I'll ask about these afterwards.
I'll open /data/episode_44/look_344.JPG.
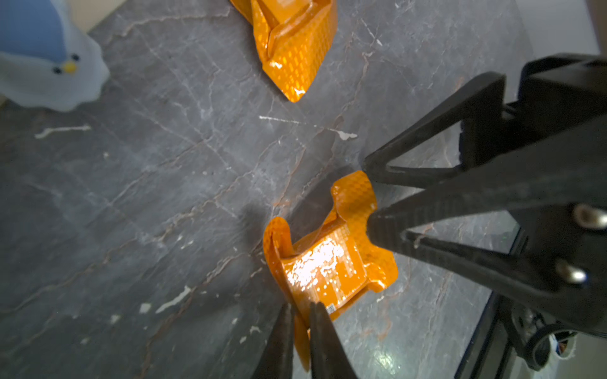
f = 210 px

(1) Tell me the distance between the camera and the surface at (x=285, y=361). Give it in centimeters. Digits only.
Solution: 6.2
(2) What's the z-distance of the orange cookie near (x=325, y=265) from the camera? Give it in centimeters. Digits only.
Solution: 10.1
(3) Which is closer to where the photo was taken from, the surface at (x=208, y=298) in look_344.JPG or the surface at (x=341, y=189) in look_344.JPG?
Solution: surface at (x=208, y=298) in look_344.JPG
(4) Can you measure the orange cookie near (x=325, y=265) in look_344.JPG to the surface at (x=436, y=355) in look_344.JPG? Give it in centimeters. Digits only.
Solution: 12.8
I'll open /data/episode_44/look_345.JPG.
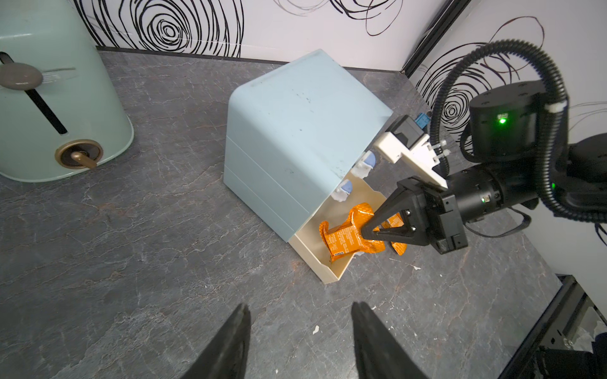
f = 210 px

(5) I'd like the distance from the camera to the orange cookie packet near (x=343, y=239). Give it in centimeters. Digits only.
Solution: 28.8
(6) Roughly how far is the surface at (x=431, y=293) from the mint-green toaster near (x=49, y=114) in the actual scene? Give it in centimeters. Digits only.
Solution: 54.6
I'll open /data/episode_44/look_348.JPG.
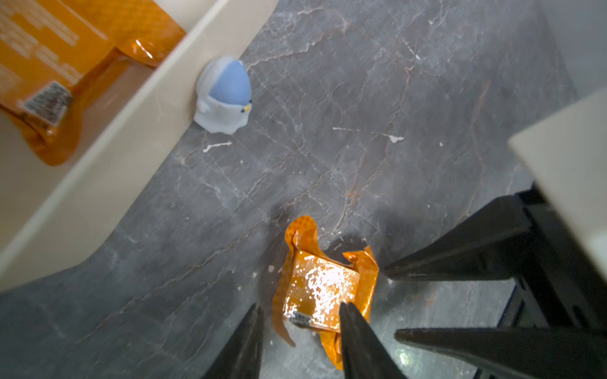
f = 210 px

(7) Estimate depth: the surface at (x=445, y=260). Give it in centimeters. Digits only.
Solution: 12.3
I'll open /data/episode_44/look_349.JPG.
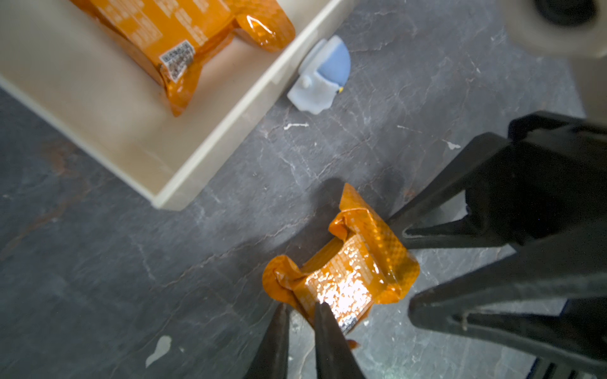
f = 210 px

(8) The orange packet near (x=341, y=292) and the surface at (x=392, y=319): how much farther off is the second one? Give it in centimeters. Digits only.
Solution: 3.4
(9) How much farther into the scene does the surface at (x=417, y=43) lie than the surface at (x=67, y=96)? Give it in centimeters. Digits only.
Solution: 8.2
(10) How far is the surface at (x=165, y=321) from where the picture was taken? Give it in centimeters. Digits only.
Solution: 8.9
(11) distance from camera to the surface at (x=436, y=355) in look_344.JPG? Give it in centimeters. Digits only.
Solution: 15.4
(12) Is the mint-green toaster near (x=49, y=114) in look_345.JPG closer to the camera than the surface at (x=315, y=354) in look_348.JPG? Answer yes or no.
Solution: no
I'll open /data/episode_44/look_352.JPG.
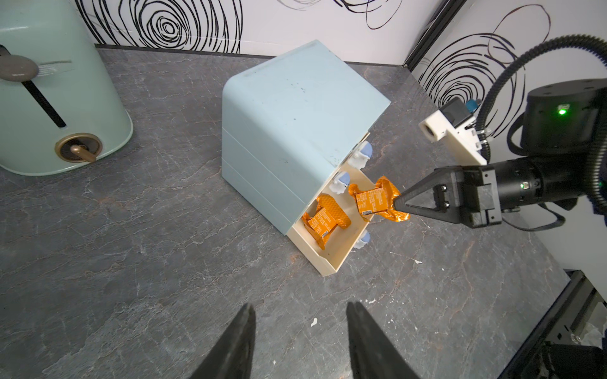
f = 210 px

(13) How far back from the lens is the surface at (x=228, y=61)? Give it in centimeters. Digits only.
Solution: 46.1
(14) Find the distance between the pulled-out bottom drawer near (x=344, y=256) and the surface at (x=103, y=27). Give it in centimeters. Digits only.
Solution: 56.0
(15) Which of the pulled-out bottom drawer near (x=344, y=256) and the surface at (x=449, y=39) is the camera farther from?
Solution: surface at (x=449, y=39)
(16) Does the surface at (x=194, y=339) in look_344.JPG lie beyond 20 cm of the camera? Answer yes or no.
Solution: no
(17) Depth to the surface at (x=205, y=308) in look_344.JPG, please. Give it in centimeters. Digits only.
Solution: 9.3
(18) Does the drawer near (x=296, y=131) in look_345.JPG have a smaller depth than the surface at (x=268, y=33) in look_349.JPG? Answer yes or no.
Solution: no
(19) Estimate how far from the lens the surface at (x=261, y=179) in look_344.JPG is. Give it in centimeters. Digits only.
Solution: 11.1
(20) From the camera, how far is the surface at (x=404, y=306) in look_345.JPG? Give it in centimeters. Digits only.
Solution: 34.4
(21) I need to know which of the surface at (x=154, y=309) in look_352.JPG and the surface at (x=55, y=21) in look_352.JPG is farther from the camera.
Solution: surface at (x=154, y=309) in look_352.JPG
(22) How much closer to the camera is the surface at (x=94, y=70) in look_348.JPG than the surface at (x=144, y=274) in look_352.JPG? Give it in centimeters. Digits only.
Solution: 16.5
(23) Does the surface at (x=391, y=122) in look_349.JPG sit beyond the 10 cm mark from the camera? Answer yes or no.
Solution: yes
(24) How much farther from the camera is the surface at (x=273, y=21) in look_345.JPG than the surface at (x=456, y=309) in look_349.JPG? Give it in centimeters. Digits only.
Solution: 41.1
